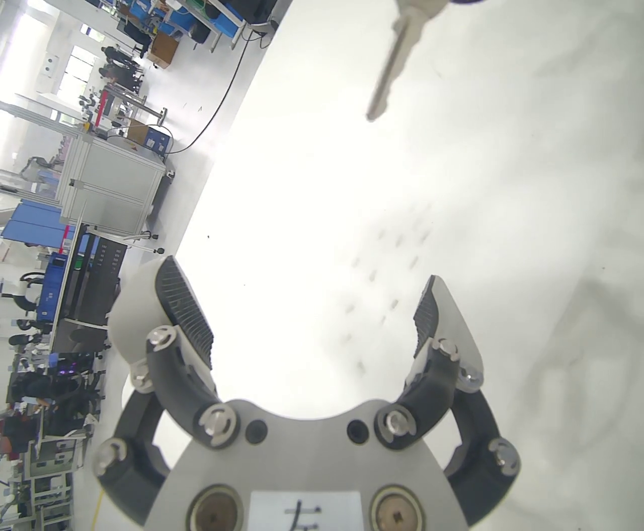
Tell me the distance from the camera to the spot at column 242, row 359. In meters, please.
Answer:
0.26 metres.
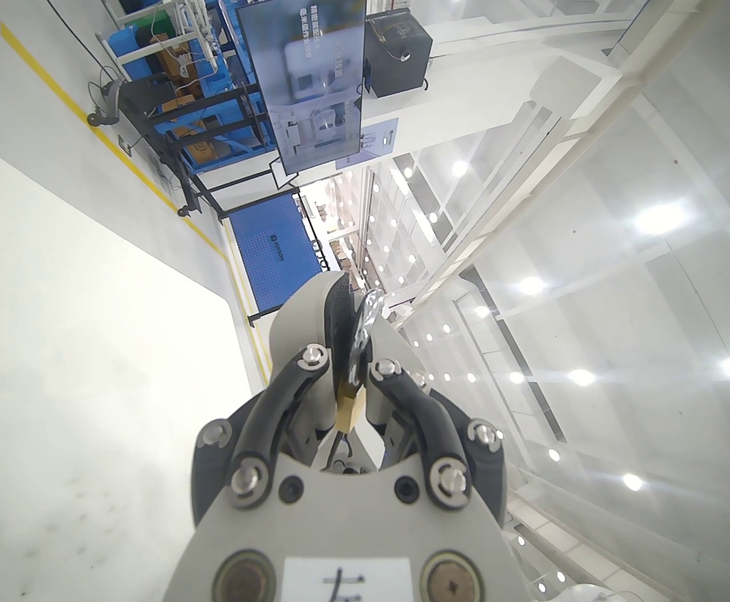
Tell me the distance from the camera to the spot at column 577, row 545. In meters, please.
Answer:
5.24 metres.
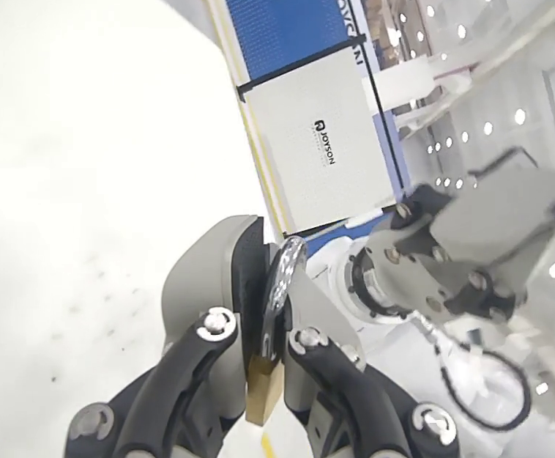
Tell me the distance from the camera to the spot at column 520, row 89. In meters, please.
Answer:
5.58 metres.
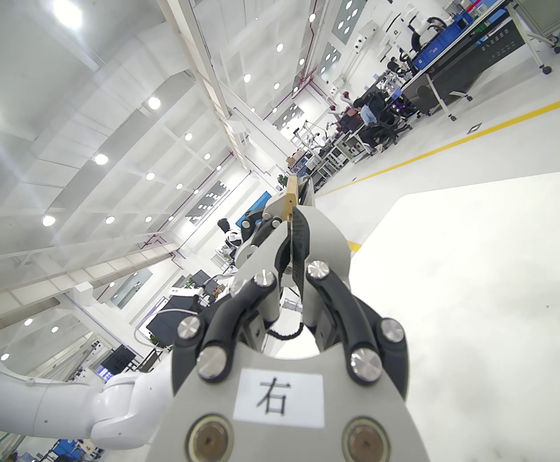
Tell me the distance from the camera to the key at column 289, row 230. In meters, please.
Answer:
0.14 metres.
